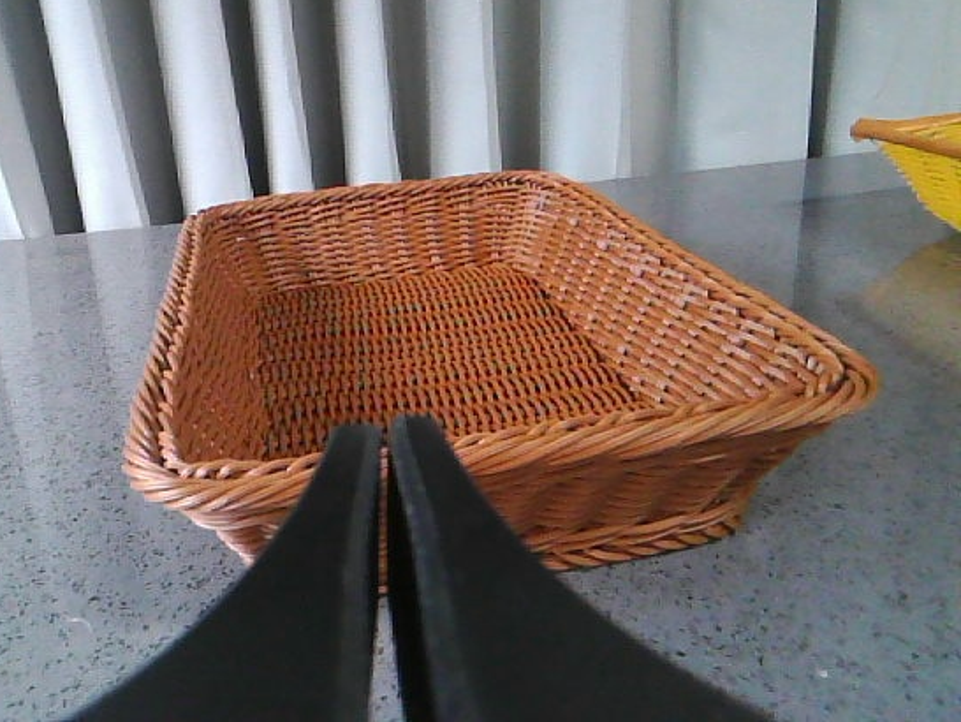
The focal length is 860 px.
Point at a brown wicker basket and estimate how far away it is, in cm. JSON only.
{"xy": [504, 335], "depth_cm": 45.9}
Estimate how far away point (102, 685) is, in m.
0.264
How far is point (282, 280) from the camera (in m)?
0.547
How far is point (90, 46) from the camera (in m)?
0.709
